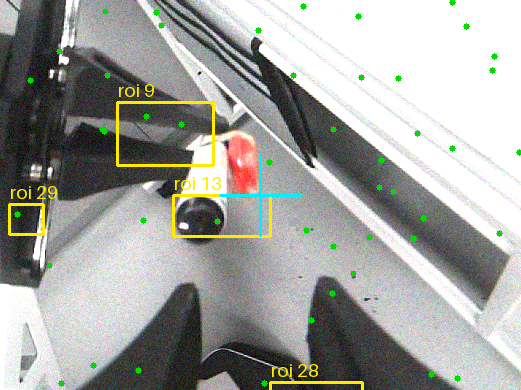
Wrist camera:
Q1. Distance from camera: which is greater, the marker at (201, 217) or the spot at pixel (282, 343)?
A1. The spot at pixel (282, 343) is deeper.

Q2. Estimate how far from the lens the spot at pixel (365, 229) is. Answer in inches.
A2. 43.2in.

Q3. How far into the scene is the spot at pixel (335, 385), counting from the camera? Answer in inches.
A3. 3.5in, roughly.

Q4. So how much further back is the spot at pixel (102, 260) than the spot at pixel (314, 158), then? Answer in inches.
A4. 22.9in.

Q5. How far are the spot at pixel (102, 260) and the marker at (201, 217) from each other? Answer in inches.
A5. approx 48.3in

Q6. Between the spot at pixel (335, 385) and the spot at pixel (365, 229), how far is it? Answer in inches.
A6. The distance is about 40.7in.

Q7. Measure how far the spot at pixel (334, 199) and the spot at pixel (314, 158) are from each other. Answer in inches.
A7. Roughly 18.1in.

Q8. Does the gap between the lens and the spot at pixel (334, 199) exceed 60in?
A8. no

